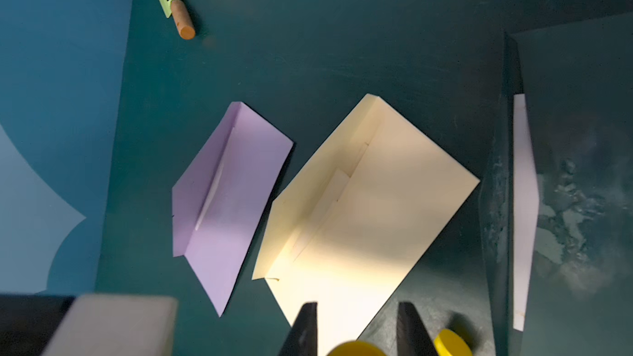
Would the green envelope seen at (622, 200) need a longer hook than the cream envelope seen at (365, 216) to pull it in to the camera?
No

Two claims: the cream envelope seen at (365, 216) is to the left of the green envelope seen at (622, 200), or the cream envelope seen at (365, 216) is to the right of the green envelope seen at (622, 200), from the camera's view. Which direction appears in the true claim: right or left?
Left

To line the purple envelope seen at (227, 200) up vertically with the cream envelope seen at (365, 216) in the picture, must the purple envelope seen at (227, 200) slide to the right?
Yes

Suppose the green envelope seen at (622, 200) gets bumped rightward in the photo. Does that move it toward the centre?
No

